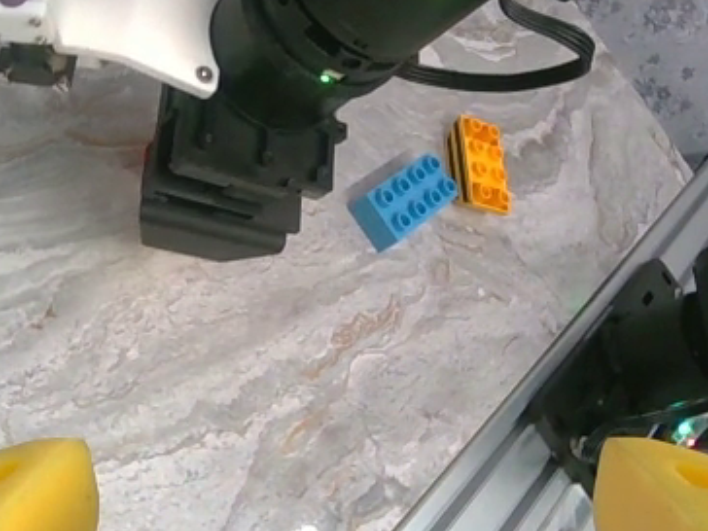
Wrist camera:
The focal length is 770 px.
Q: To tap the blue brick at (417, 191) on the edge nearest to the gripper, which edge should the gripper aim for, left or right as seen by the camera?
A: Left.
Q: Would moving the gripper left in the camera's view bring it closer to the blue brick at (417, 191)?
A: No.
